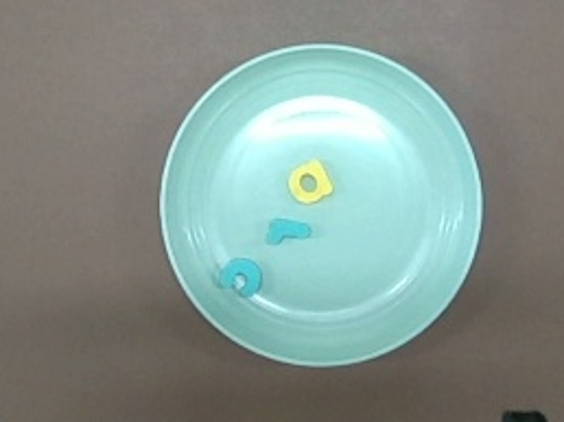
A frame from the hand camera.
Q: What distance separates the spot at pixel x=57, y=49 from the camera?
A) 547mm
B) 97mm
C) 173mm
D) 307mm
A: A)
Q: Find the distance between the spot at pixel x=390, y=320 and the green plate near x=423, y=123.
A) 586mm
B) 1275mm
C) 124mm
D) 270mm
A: C)
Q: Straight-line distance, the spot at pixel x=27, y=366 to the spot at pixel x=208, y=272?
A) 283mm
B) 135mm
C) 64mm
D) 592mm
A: B)
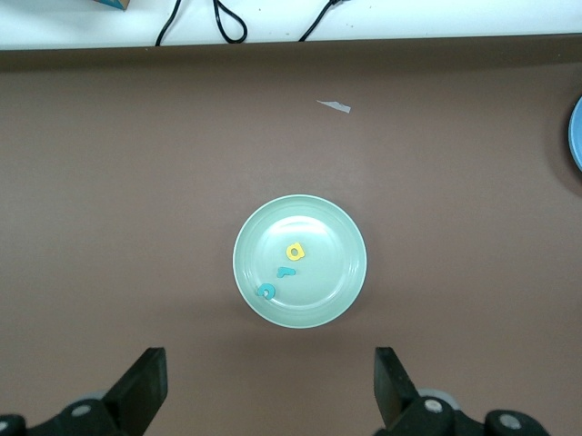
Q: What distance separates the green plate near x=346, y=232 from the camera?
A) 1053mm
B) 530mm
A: B)
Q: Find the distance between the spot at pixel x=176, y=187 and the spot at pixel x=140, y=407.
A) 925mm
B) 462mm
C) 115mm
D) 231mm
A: B)
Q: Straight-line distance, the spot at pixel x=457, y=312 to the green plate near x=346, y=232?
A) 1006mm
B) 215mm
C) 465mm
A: B)
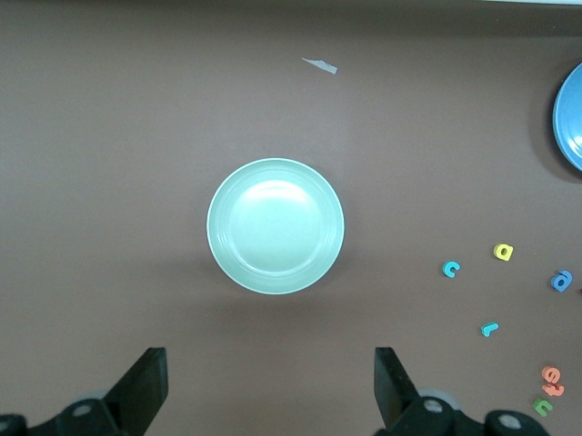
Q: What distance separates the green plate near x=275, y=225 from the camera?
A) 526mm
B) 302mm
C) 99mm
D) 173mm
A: A)
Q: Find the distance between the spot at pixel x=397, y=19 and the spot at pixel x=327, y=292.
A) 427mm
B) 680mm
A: A)
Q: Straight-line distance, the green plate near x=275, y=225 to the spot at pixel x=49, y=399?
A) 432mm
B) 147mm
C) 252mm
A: A)
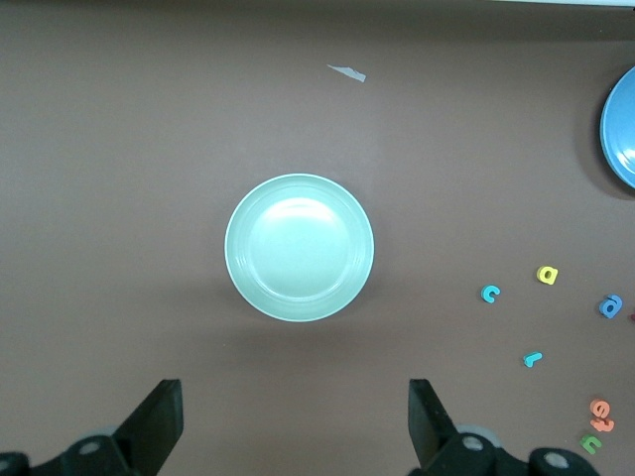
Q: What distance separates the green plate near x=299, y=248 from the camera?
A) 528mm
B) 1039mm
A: A)
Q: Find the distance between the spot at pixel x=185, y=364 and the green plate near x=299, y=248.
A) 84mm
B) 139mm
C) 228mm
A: C)
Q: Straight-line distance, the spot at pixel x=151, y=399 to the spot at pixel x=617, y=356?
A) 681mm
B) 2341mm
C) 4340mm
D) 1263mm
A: A)
